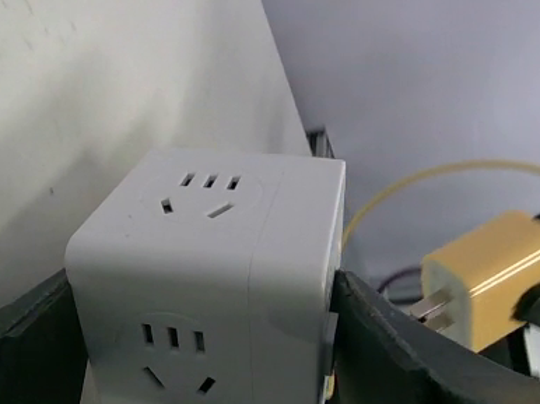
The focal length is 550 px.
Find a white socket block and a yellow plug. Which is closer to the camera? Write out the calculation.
White socket block: at (203, 266), depth ≈ 11.2 cm
Yellow plug: at (477, 278), depth ≈ 19.3 cm
Depths: 11.2 < 19.3
Closer: white socket block
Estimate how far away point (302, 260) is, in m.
0.111
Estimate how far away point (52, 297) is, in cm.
11.5
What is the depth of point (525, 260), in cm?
19.6
